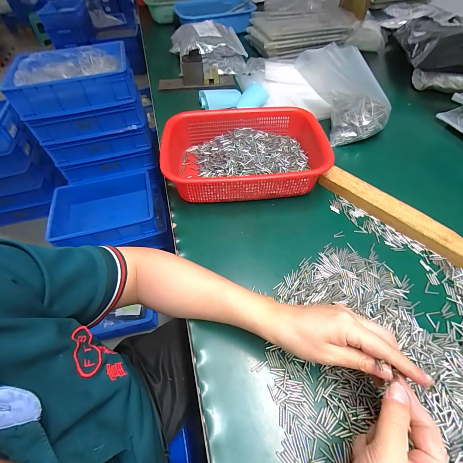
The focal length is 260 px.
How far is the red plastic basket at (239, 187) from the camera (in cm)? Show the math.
Opposite edges: (159, 159), (333, 150)
Real size ≈ 32.8 cm
Apparent size = √((333 - 159)² + (159 - 150)²) = 174 px
Distance from the camera = focal length × real size / apparent size = 260 × 32.8 / 174 = 49.0 cm
